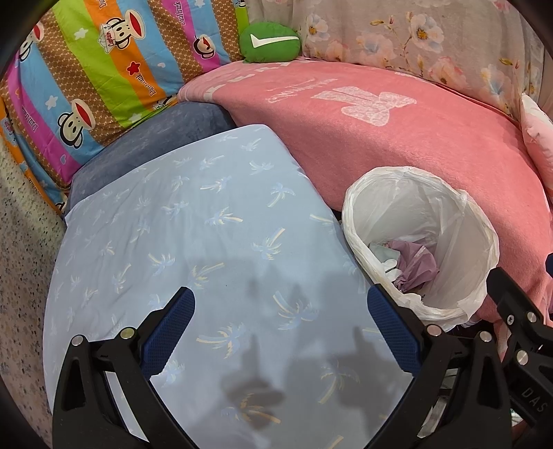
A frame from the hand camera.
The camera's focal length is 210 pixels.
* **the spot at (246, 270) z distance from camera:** 251 millimeters
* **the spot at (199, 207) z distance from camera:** 332 millimeters
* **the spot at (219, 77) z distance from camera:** 799 millimeters
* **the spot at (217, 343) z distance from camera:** 198 millimeters
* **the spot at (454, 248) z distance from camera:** 288 millimeters
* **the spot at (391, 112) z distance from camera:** 394 millimeters
